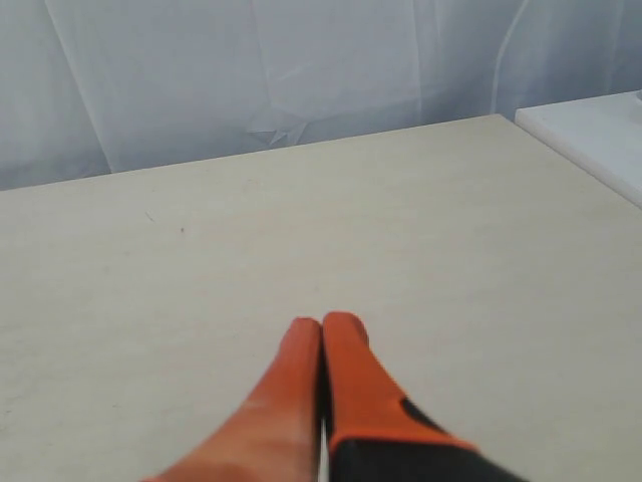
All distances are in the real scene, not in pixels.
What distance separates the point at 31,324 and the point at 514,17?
25.81 inches

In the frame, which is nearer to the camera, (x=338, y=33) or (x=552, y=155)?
(x=552, y=155)

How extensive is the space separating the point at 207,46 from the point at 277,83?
99mm

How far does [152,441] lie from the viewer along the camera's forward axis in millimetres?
309

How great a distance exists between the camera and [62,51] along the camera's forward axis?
1.993 feet

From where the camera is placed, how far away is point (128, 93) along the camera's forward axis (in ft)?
2.113

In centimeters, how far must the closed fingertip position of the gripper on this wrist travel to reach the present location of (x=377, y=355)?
24.0

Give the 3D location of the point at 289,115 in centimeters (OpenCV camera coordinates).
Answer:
(-4.2, -14.5, 68.7)

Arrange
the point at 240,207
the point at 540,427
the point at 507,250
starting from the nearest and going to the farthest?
1. the point at 540,427
2. the point at 507,250
3. the point at 240,207

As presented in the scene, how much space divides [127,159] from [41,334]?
34.4cm

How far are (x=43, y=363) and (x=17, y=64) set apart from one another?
16.27 inches

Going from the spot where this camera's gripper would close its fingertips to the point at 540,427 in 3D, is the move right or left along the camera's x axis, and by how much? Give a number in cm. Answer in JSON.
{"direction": "right", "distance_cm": 12.8}

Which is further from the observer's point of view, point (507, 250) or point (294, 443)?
point (507, 250)

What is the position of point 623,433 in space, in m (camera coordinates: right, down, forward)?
(0.173, 0.121, 0.284)

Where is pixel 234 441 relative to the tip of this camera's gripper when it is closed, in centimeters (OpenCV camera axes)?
(-1.3, -0.3, -5.1)

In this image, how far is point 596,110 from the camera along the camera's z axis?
0.648 meters

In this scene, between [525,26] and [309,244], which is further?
[525,26]

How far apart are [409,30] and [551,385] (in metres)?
0.483

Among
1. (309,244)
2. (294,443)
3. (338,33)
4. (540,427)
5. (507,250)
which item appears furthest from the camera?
(338,33)

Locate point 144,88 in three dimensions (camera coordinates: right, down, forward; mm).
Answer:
(-225, -170, 642)

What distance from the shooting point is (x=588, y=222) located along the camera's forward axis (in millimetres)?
458

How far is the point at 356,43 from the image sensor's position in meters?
0.647

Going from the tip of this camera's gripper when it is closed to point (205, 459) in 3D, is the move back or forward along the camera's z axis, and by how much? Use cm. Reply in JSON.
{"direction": "back", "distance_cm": 5.6}

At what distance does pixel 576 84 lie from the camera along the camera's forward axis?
72.2 cm

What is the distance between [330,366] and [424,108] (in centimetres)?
66.2

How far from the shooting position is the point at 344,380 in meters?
0.086

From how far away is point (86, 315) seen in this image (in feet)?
1.362
